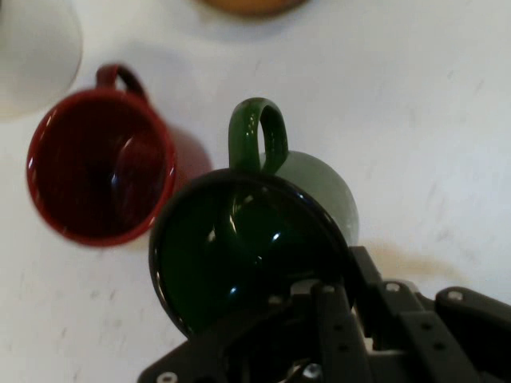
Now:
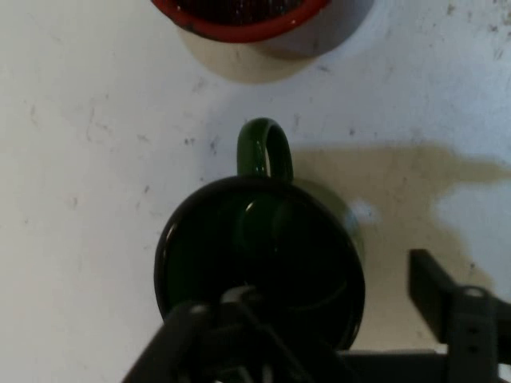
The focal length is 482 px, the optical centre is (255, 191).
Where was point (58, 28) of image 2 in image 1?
out of view
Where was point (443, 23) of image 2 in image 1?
hidden
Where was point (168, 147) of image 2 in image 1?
[76, 305]
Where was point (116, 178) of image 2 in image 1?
[36, 332]
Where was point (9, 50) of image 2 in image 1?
out of view
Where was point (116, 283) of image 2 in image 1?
out of view
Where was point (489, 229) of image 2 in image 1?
hidden
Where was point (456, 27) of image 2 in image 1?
hidden
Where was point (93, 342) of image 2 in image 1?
out of view
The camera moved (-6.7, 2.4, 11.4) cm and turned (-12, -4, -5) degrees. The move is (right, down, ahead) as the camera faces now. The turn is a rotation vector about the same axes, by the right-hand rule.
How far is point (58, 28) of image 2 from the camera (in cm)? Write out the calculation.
Same point in image 1: out of view, so can't triangulate
Estimated depth ≈ 31.4 cm
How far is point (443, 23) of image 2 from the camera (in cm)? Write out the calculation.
Same point in image 1: hidden, so can't triangulate
Estimated depth ≈ 24.0 cm
